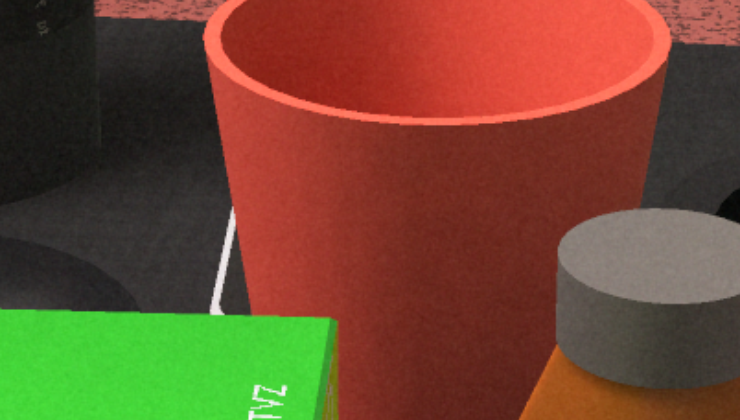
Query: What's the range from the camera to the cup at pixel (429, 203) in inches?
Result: 17.4
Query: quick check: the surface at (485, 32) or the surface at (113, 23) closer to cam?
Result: surface at (485, 32)
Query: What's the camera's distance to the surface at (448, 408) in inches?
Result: 18.3
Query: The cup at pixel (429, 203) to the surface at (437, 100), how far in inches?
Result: 3.0
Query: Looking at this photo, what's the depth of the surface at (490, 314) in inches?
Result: 17.9
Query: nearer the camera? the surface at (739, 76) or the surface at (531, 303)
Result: surface at (531, 303)
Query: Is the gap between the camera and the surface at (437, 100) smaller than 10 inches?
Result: no
